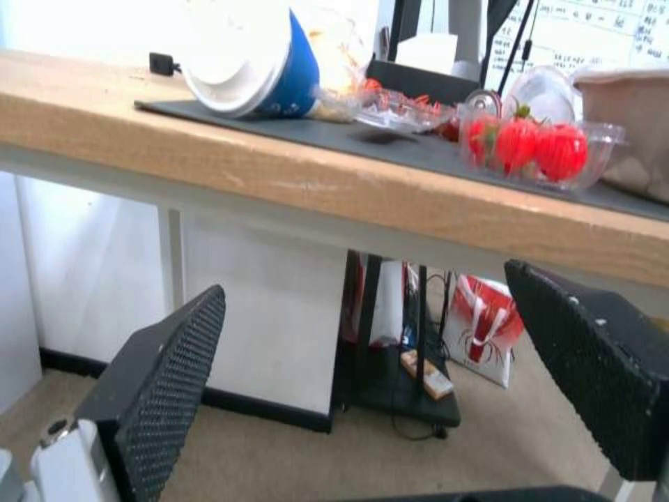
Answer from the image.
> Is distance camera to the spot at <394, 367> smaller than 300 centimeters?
Yes.
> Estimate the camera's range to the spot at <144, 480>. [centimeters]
Approx. 7.4 centimeters.
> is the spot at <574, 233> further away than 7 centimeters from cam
Yes.
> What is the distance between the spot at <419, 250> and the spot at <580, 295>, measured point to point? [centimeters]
Approx. 10.3 centimeters.
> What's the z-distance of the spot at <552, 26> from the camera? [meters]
Approx. 2.183 meters.
